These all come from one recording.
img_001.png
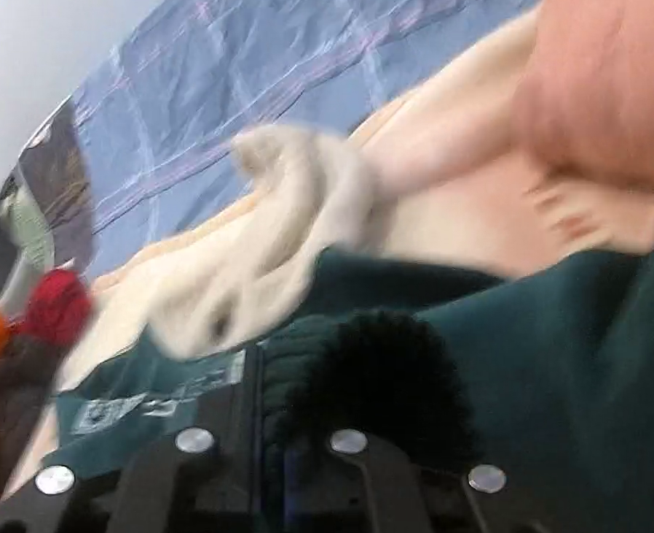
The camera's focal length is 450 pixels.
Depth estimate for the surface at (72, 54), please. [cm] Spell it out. one hundred sixteen centimetres
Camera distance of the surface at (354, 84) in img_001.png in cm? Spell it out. seventy-seven centimetres
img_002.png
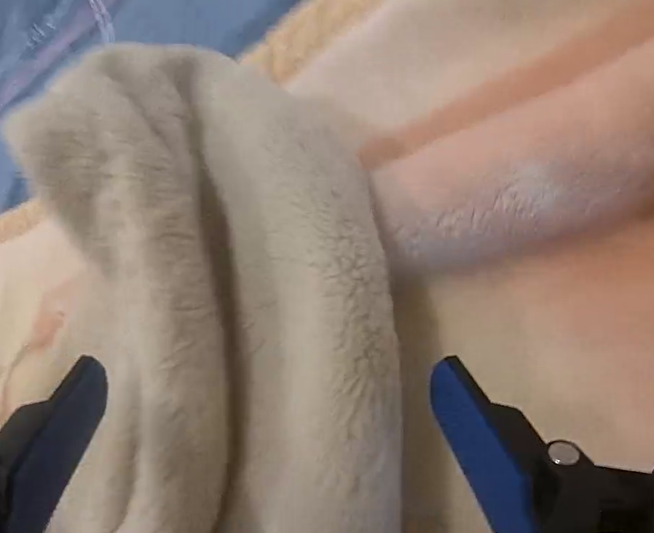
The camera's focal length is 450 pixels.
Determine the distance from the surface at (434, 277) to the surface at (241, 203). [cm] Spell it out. eight centimetres
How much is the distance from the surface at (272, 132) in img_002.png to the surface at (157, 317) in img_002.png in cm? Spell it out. eight centimetres
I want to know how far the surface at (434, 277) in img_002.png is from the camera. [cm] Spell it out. eighteen centimetres
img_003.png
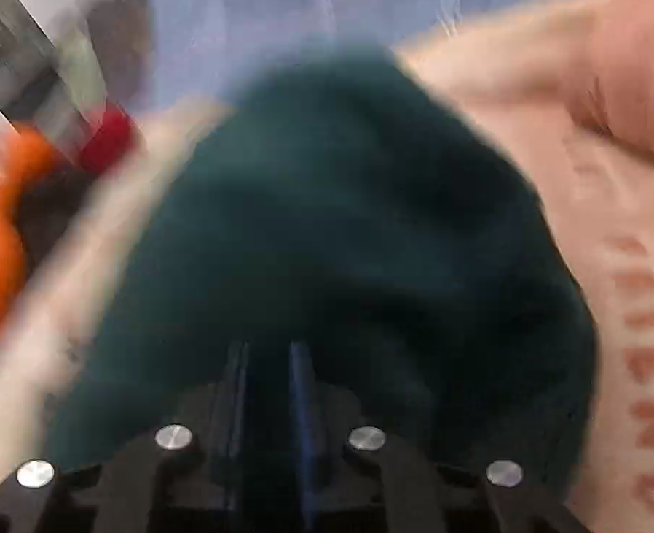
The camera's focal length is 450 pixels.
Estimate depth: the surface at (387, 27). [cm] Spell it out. eighty-four centimetres
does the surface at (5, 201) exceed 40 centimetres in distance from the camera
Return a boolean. true
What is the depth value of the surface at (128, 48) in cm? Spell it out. one hundred twenty-eight centimetres
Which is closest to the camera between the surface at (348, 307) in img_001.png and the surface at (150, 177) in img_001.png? the surface at (348, 307) in img_001.png
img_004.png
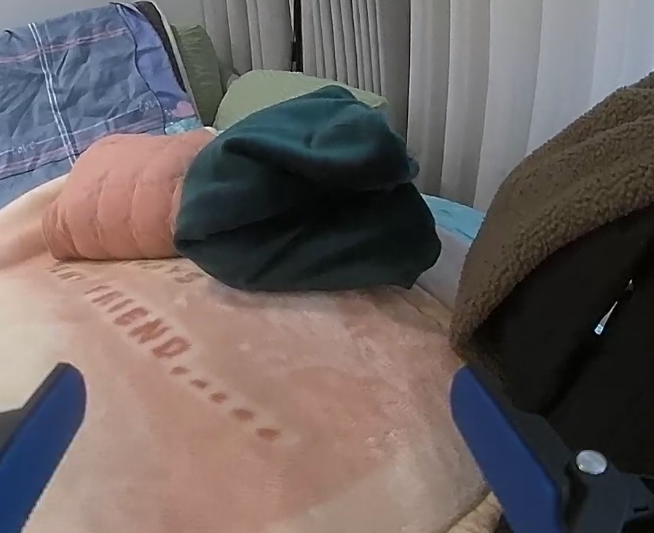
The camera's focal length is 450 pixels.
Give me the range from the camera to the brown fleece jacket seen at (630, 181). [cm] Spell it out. eighteen centimetres
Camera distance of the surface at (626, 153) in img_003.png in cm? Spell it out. thirty centimetres
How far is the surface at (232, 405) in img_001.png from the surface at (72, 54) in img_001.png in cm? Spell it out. one hundred fifty centimetres
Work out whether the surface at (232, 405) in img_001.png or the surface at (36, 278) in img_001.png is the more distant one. the surface at (36, 278) in img_001.png
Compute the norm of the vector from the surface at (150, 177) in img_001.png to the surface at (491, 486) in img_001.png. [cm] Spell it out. one hundred twelve centimetres
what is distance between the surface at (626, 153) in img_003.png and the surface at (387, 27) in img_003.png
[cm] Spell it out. sixty-eight centimetres
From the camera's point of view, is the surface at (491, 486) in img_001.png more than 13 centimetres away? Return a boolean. false
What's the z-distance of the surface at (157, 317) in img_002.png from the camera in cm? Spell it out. fourteen centimetres
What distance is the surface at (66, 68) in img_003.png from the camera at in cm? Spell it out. one hundred fifty centimetres
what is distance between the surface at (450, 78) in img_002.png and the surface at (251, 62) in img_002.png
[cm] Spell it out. sixteen centimetres
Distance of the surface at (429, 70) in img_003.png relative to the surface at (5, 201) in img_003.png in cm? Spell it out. seventy-four centimetres
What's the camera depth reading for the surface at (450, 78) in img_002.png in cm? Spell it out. eighteen centimetres
